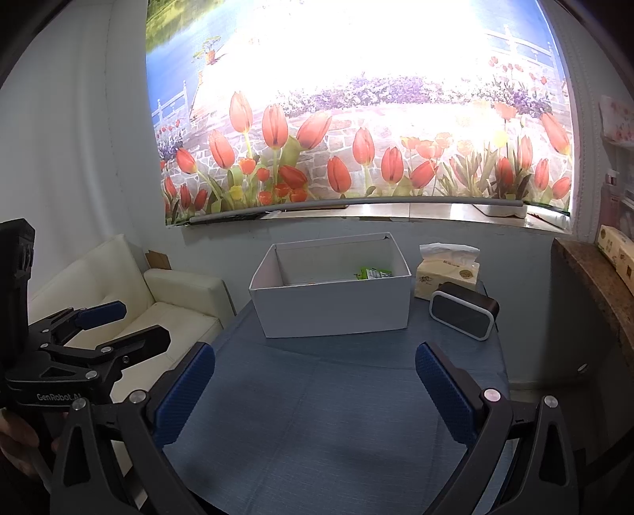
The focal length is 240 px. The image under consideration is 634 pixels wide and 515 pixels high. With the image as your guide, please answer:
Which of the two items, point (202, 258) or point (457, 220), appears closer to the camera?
point (457, 220)

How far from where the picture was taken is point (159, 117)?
0.67 meters

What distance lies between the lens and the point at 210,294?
974 millimetres

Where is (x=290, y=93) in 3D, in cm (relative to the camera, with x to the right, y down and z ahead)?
(-5.7, -47.8, 51.2)

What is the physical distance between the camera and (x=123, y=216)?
110.0 cm

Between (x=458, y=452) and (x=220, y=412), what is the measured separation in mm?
361

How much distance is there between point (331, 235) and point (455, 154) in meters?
0.43

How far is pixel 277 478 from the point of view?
0.761 feet

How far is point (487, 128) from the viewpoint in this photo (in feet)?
1.33

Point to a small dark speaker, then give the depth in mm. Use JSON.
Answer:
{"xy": [464, 313], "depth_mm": 373}

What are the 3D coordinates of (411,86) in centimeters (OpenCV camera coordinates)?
(23.8, -44.8, 41.7)

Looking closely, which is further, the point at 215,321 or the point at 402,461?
the point at 215,321

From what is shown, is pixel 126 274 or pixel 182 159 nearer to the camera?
pixel 182 159

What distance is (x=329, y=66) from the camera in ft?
1.46

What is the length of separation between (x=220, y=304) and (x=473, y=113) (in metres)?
1.15

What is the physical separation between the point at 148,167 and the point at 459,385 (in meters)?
1.28

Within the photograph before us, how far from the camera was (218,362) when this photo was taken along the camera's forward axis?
1.401 feet

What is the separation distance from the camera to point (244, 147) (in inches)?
24.95
